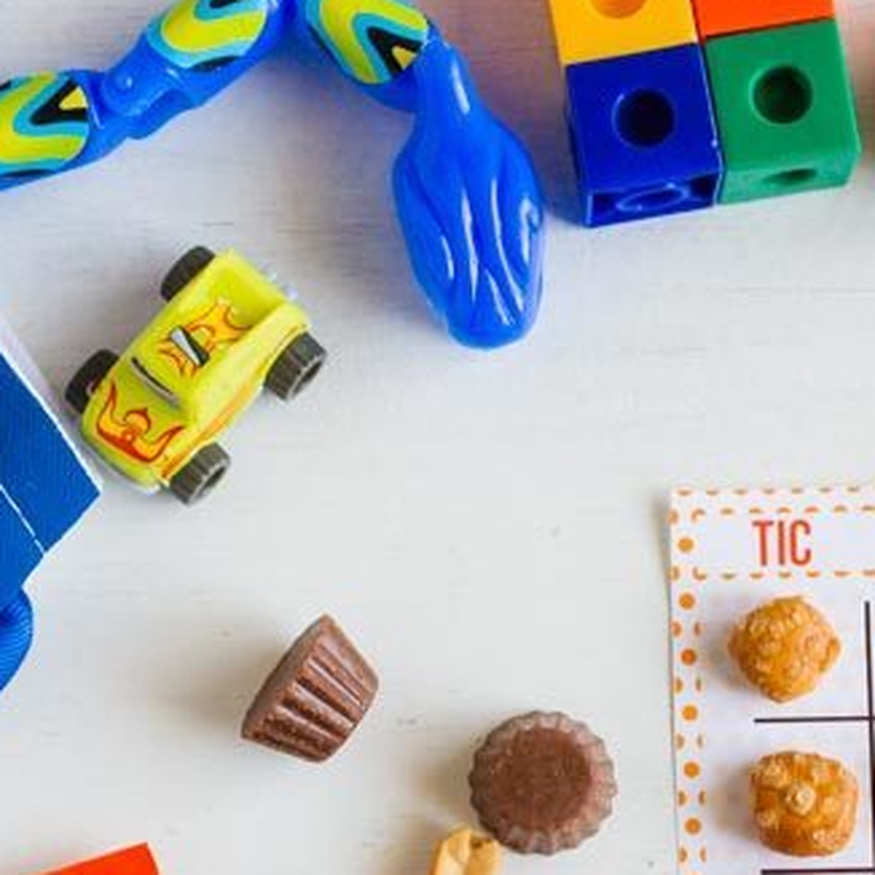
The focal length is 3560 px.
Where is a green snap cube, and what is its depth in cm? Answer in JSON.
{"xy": [782, 111], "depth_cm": 48.7}
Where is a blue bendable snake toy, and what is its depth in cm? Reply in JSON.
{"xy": [197, 63], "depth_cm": 49.0}
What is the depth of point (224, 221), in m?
0.503
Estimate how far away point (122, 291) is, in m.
0.502
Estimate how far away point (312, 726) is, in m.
0.489
